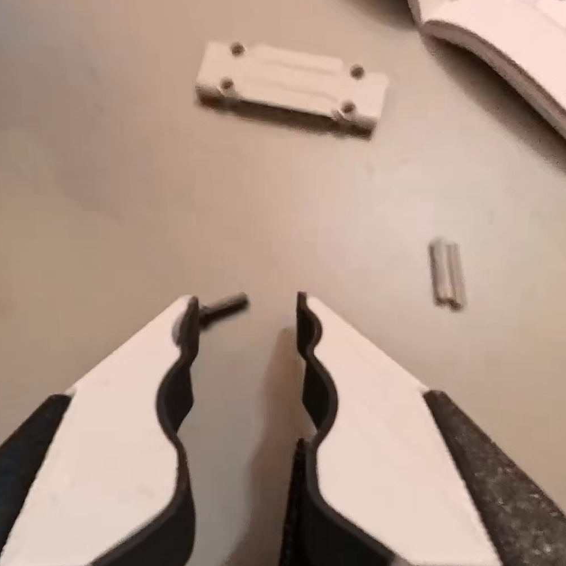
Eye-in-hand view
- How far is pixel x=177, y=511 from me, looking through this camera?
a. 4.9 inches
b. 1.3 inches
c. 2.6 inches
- c.
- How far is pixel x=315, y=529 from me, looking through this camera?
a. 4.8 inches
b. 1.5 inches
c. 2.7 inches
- c.
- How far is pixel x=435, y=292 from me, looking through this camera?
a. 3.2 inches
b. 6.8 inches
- b.
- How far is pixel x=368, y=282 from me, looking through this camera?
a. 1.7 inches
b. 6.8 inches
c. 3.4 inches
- b.
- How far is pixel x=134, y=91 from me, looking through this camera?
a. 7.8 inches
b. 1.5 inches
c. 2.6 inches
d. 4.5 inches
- a.
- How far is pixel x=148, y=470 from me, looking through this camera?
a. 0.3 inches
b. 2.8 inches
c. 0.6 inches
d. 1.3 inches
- b.
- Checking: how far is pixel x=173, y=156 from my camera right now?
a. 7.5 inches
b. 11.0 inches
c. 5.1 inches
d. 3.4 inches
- a.
